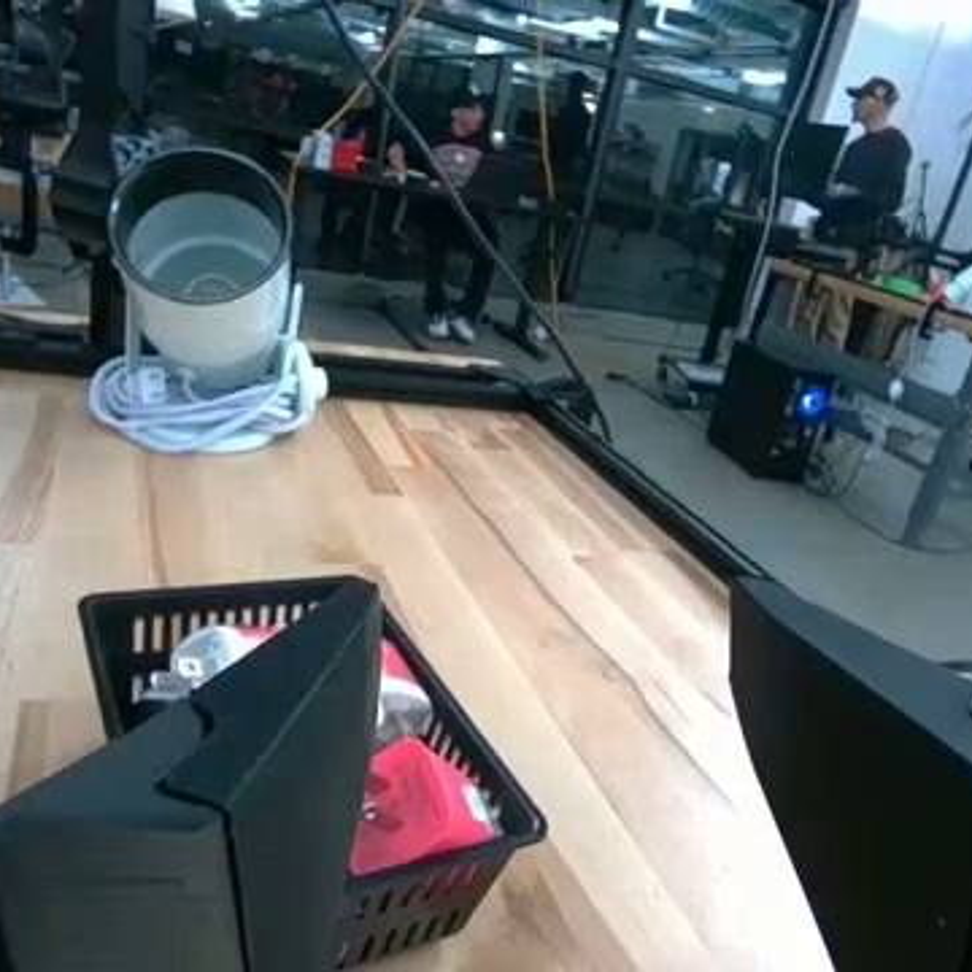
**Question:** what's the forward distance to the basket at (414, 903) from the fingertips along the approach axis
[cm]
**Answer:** 9.9 centimetres

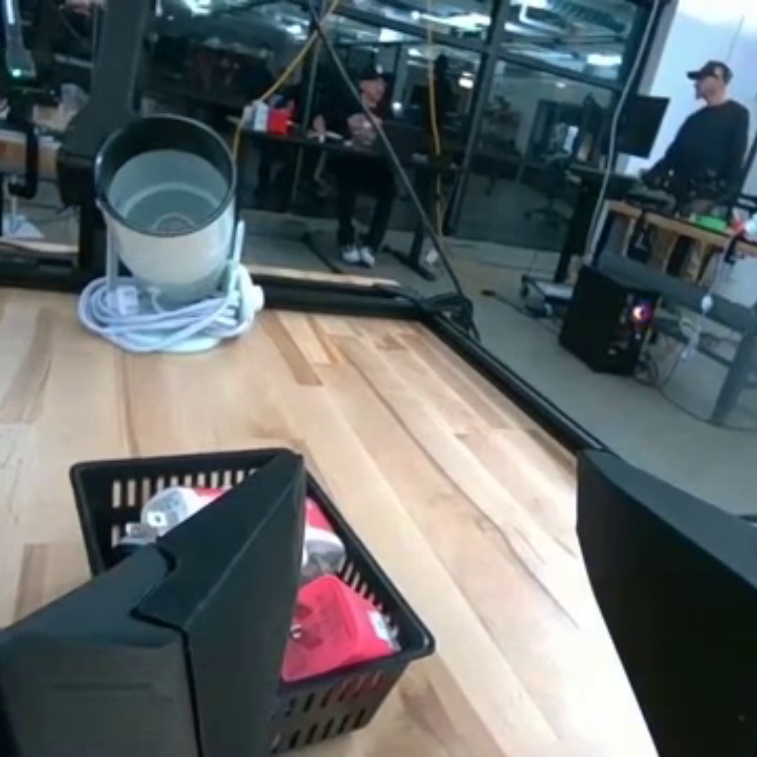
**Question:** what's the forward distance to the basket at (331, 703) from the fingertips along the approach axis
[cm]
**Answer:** 9.9 centimetres

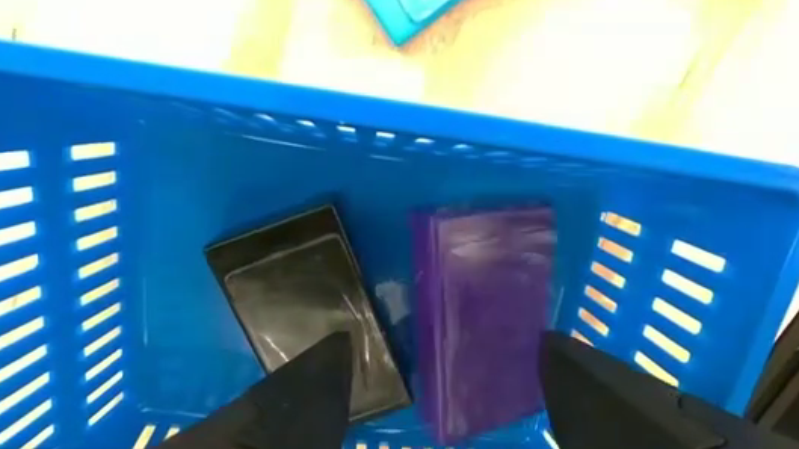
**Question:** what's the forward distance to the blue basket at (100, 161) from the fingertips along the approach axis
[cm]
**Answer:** 1.6 centimetres

